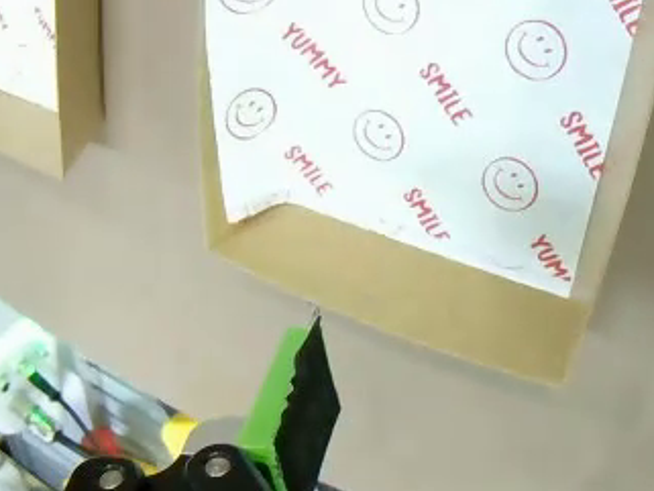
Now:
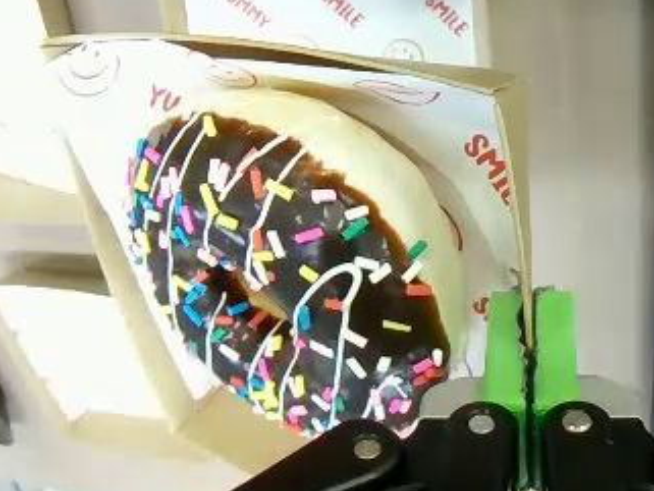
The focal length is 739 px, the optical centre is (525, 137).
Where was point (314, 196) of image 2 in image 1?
out of view
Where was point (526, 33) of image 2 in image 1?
out of view
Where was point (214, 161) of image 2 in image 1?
out of view
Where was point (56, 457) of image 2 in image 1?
out of view
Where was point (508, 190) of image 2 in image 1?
moved
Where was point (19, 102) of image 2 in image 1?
out of view
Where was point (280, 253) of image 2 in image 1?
out of view
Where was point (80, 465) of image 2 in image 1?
out of view
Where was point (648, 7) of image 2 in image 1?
out of view
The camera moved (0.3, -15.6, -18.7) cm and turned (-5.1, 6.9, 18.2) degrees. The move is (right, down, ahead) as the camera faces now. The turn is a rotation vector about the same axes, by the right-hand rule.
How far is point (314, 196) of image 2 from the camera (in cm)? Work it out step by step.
In image 1: out of view, so can't triangulate
Estimated depth ≈ 13.4 cm
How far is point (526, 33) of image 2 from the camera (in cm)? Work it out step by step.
In image 1: out of view, so can't triangulate
Estimated depth ≈ 30.0 cm
